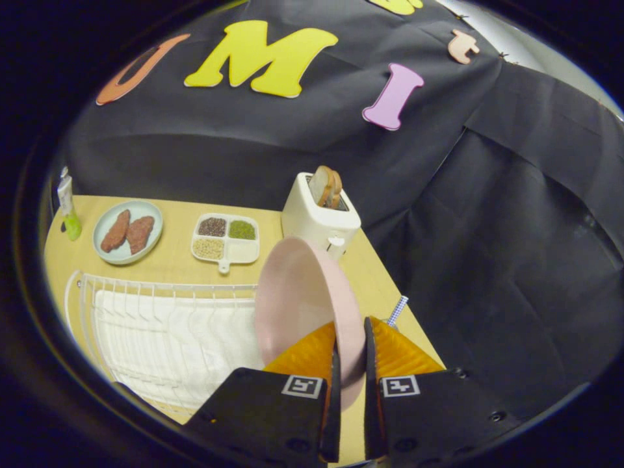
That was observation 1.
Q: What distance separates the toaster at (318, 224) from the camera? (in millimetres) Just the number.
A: 417
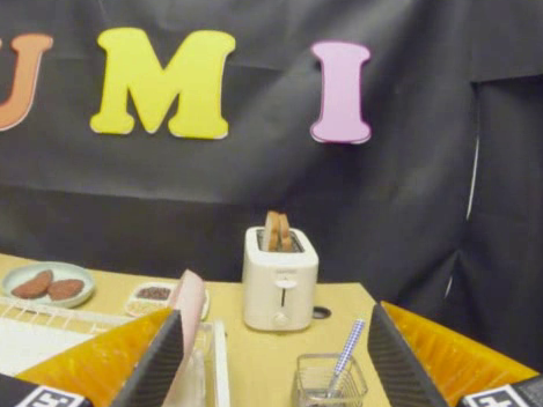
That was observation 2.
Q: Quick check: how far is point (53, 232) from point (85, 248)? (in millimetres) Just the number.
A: 99
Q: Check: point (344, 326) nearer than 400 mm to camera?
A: nope
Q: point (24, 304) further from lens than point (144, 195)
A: nope
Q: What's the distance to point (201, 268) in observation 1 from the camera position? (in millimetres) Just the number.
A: 419
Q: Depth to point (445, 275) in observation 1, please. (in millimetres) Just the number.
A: 767
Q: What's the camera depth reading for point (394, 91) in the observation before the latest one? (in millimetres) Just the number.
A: 496
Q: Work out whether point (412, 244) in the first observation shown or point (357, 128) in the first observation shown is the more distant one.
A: point (412, 244) in the first observation shown
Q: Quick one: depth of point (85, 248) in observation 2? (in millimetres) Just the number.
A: 890
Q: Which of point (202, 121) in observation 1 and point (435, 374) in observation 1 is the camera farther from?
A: point (202, 121) in observation 1
